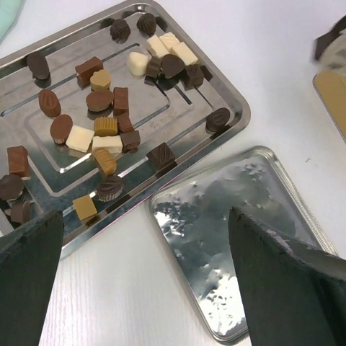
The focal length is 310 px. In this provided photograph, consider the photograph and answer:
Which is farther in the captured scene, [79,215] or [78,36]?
[78,36]

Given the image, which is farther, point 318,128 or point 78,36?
point 318,128

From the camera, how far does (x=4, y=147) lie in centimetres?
35.7

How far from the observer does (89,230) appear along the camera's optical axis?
1.117 feet

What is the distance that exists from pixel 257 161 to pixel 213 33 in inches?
8.38

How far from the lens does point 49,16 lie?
431mm

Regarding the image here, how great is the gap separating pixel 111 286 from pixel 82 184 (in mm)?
121

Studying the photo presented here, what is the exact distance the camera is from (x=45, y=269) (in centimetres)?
11.6

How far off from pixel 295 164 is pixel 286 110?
83 mm

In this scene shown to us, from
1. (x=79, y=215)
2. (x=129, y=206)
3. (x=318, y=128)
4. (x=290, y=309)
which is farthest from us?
(x=318, y=128)

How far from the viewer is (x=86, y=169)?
36.9cm

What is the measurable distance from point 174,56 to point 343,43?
222mm

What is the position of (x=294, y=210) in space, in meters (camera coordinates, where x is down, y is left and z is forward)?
(0.047, -0.153, 0.406)

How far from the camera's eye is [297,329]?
0.081 meters

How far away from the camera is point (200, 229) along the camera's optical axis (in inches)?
14.65

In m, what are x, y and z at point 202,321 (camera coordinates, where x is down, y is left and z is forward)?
(0.163, -0.031, 0.342)

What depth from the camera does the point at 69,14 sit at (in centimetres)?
44.0
